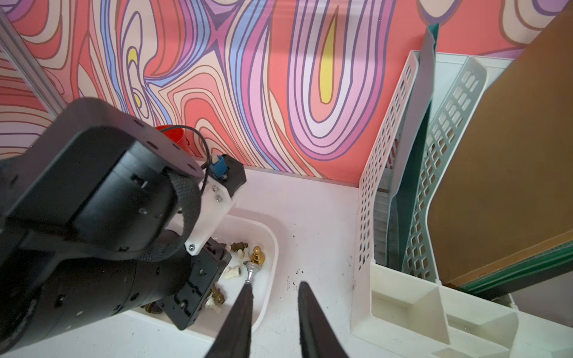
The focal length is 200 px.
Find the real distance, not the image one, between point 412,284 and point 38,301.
35.7 centimeters
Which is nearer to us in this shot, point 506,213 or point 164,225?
point 164,225
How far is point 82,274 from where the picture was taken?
11.9 centimeters
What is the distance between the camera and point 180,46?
43.2 centimeters
